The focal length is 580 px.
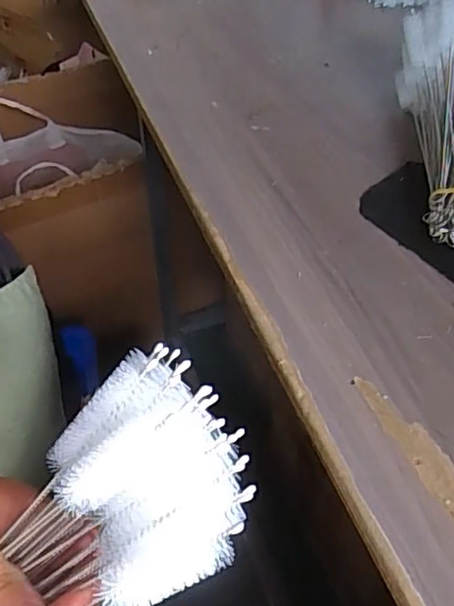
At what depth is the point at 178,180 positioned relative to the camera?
437 millimetres

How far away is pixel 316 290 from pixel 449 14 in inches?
9.75

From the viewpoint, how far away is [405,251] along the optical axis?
1.269 ft

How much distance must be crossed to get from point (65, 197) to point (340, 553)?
0.609 meters

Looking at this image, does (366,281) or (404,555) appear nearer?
(404,555)

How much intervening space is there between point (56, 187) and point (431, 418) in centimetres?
64.4

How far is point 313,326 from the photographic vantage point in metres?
0.347

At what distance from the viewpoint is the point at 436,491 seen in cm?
28.1

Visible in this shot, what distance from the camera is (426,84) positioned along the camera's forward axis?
1.478 feet

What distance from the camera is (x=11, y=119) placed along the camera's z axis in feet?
3.211

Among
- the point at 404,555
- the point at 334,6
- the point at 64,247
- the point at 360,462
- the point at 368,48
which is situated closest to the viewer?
the point at 404,555

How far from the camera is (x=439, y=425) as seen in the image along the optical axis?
0.303 m

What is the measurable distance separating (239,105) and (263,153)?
73mm

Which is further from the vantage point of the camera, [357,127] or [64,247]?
[64,247]

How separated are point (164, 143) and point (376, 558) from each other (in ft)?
1.113

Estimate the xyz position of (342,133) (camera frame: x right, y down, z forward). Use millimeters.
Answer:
(98, -144, 483)

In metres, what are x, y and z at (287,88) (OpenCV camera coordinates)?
(0.057, -0.200, 0.529)

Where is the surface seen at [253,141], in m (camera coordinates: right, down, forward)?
(0.022, -0.134, 0.475)

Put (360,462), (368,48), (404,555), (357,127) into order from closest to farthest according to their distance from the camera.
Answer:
(404,555)
(360,462)
(357,127)
(368,48)

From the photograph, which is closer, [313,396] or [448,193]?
[313,396]

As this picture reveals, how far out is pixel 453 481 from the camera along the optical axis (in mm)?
284

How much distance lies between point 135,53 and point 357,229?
318 millimetres

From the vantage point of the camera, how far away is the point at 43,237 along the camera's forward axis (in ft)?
2.783
